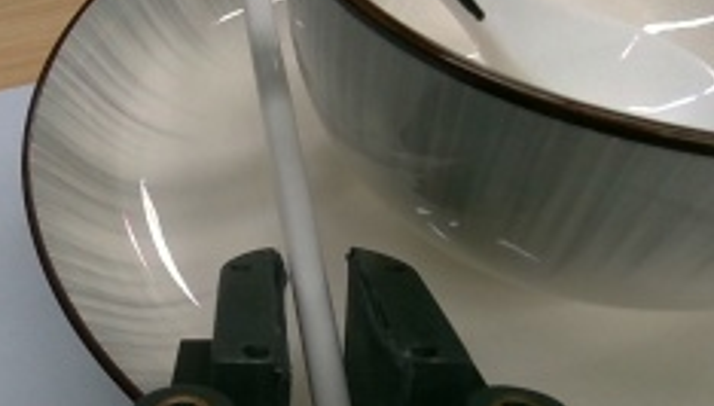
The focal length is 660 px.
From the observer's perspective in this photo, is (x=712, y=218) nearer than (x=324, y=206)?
Yes

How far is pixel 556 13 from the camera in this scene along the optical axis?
5.46 inches

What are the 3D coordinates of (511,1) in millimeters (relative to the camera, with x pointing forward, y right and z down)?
(125, 26, -35)

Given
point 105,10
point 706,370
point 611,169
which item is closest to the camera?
point 611,169

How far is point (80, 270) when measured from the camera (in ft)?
0.343

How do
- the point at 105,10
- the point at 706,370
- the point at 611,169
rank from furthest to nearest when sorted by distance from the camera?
the point at 105,10, the point at 706,370, the point at 611,169

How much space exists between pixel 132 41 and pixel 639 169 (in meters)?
0.117

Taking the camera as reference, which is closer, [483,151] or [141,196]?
[483,151]

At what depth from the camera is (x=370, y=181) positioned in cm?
10.7

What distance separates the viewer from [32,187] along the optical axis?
11.0cm

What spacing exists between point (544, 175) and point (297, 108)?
0.091 metres

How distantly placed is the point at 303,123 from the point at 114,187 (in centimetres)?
4.8

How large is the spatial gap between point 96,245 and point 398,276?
57 mm

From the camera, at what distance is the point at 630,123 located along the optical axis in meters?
0.071

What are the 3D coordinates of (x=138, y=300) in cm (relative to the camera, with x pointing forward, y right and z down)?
(11.1, -3.8, 1.7)

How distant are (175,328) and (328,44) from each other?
0.056 metres

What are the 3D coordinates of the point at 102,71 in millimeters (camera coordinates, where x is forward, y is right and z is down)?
(142, -56, -29)

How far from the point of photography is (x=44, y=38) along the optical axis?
219mm

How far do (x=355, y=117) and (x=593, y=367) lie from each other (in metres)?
0.068

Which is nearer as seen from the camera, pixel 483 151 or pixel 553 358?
pixel 483 151

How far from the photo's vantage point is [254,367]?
0.235 ft

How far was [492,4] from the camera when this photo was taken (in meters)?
0.118

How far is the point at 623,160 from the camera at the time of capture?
74 mm
